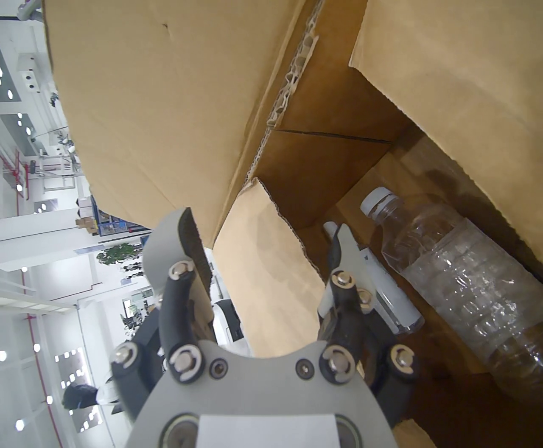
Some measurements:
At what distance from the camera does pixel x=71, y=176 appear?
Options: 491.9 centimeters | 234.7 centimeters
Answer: 491.9 centimeters
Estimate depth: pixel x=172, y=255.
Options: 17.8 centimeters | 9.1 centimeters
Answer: 9.1 centimeters
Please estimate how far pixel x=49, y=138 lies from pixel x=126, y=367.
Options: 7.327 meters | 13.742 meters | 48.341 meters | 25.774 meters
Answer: 7.327 meters
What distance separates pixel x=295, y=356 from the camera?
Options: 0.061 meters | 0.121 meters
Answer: 0.061 meters
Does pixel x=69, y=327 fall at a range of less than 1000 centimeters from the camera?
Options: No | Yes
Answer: Yes
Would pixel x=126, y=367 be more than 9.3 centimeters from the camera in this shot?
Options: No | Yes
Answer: No
